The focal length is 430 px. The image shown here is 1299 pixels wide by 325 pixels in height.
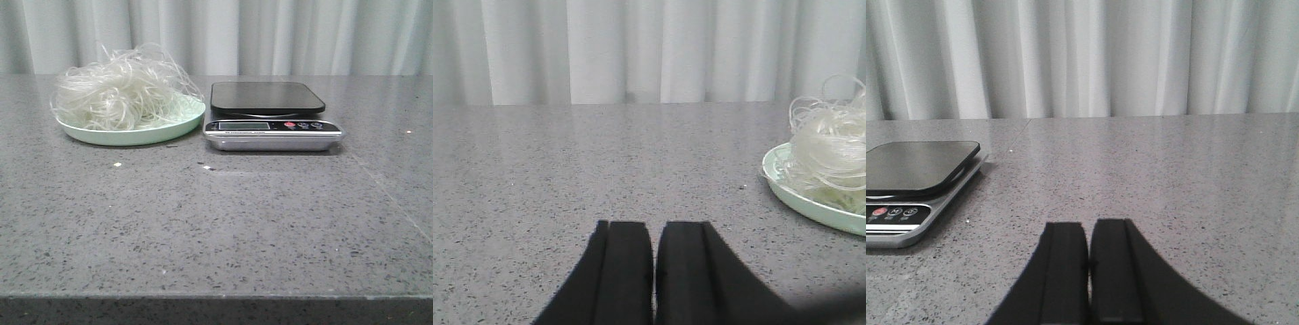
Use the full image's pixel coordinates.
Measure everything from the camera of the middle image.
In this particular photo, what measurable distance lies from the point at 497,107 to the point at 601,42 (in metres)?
0.203

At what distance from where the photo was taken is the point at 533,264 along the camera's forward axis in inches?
11.40

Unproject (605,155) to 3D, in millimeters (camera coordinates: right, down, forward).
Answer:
(-49, -8, 485)

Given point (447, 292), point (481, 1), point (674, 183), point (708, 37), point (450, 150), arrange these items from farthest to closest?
point (708, 37) > point (481, 1) > point (450, 150) > point (674, 183) > point (447, 292)

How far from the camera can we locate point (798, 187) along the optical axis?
13.54 inches

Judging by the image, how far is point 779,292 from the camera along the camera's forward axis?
0.835ft

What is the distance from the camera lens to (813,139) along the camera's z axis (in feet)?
1.079

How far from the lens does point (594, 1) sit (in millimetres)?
651

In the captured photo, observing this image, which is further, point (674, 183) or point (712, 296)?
point (674, 183)

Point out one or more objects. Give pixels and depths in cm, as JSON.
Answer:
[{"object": "vermicelli", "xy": [862, 148], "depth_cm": 30.8}]

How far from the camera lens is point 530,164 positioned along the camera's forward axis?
1.524 ft

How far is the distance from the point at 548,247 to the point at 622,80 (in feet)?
1.524

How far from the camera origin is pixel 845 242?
0.302 meters

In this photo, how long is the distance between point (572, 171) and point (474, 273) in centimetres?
17.5

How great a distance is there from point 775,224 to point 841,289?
7.9 cm

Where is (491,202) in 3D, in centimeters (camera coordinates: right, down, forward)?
(-13.7, 3.5, 37.9)

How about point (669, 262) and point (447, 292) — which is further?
point (447, 292)

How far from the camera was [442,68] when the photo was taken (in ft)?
2.310
